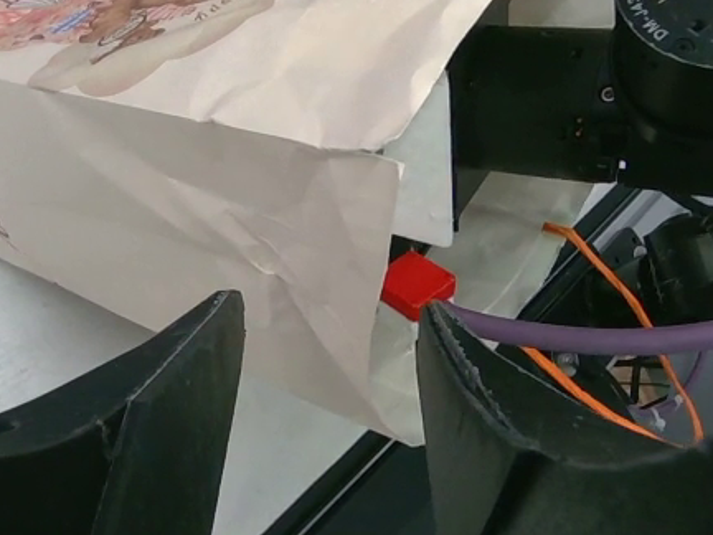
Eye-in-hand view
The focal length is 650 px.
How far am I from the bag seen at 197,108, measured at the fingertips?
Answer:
2.8 inches
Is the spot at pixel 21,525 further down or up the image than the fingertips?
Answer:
down
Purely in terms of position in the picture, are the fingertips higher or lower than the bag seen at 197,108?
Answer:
lower
